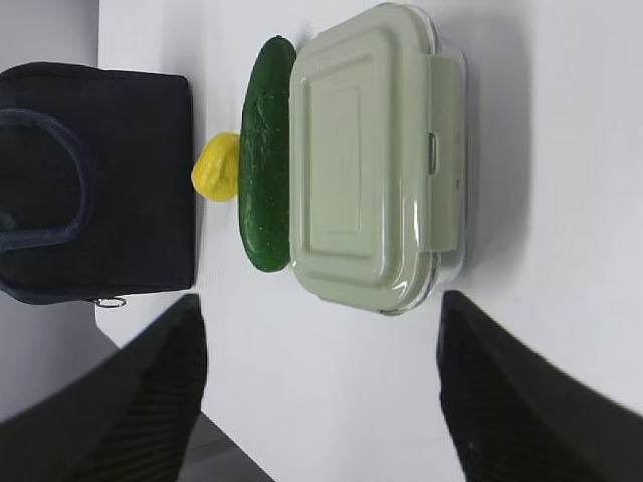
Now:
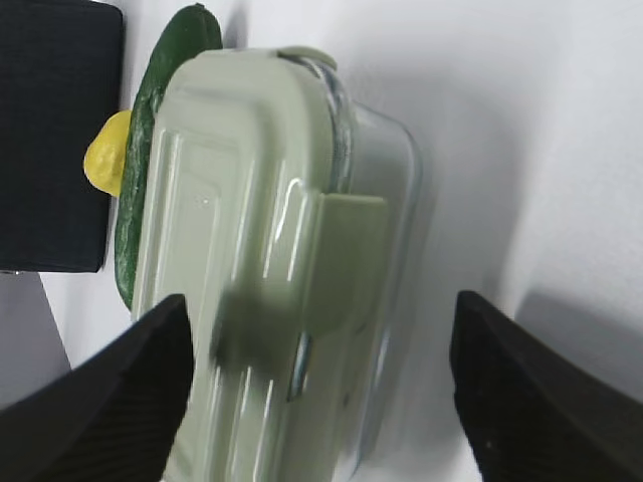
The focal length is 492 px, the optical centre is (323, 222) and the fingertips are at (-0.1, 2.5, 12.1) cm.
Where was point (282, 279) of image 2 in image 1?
[416, 105]
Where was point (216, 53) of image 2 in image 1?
[334, 26]
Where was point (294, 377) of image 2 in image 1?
[431, 159]
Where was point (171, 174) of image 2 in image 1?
[312, 105]
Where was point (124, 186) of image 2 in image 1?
[242, 168]
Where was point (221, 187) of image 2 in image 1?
[358, 85]
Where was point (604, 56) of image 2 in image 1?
out of view
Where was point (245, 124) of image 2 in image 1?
[373, 41]
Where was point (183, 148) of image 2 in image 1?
[320, 85]
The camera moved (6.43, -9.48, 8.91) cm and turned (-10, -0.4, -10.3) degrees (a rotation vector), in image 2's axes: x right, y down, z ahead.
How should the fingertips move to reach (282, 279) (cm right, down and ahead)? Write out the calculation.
In image 1: (416, 105)
Lens distortion: small
Without the rotation = (416, 105) rotated by (10, 0.4, 10.3) degrees = (453, 30)
Shift in y = 30 - 279 = -249 px
Pixels from centre = 30 - 222 = -192 px
Depth = (focal length * move down - pixels from centre * move ahead) / shift = (492 * (-9.48) - (-192) * 8.91) / (-249) = (-4664.16 - (-1710.72)) / (-249) = -2953.44 / (-249) = 11.9 cm
Right of the camera = (x - centre x) * depth / focal length = (282 - 323) * 11.9 / 492 = -1.0 cm
Down from the camera = (y - centre y) * depth / focal length = (279 - 222) * 11.9 / 492 = 1.4 cm
From the fingertips = (right, down, depth) - fingertips = (-1.0, 1.4, 11.9) - (-0.1, 2.5, 12.1) = (-0.9, -1.1, -0.2) cm
Between the fingers? maybe
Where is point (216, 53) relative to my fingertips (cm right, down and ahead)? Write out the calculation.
In image 1: (334, 26)
Lens distortion: small
Without the rotation = (334, 26) rotated by (10, 0.4, 10.3) degrees = (385, -76)
Shift in x = 385 - 216 = 169 px
Pixels from centre = 385 - 323 = 62 px
Depth = (focal length * move right - pixels from centre * move ahead) / shift = (492 * 6.43 - 62 * 8.91) / 169 = (3163.56 - 552.42) / 169 = 2611.14 / 169 = 15.5 cm
Right of the camera = (x - centre x) * depth / focal length = (216 - 323) * 15.5 / 492 = -3.4 cm
Down from the camera = (y - centre y) * depth / focal length = (53 - 222) * 15.5 / 492 = -5.3 cm
From the fingertips = (right, down, depth) - fingertips = (-3.4, -5.3, 15.5) - (-0.1, 2.5, 12.1) = (-3.3, -7.8, 3.4) cm
Between the fingers? no
